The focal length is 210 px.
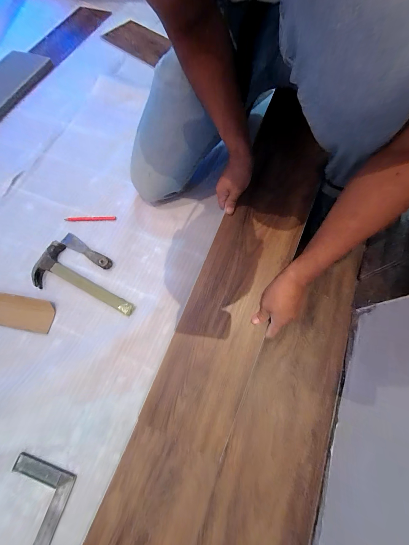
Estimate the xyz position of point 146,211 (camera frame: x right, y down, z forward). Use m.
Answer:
(-0.171, -0.180, 0.618)

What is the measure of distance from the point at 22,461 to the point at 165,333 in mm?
355

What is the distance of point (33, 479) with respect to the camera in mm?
409

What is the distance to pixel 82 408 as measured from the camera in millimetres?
443

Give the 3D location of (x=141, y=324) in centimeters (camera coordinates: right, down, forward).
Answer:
(-15.0, 12.5, 50.2)

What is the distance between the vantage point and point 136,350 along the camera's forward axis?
0.487 m

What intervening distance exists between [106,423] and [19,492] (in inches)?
7.36

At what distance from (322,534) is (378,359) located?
0.988 feet

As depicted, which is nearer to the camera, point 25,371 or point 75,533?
point 75,533

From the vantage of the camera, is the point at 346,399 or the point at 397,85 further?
the point at 346,399

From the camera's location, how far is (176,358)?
45.3 cm

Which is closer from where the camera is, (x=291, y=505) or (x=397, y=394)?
(x=397, y=394)

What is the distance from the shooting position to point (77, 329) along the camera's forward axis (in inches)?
20.00

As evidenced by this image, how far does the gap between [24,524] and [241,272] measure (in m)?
0.625

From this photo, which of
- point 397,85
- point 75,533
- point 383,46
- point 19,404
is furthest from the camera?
point 19,404

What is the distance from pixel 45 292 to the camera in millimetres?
542

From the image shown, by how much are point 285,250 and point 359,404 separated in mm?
316

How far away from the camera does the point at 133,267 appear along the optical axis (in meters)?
0.561

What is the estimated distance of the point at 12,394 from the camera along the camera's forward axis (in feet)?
1.494

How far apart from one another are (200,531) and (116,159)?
2.993 ft

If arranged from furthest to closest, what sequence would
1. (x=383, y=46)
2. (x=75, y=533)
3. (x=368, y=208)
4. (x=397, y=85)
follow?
(x=75, y=533) → (x=368, y=208) → (x=397, y=85) → (x=383, y=46)

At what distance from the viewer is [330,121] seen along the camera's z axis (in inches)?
9.30

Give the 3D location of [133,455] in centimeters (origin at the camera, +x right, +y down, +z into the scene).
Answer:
(-14.1, 36.1, 41.5)
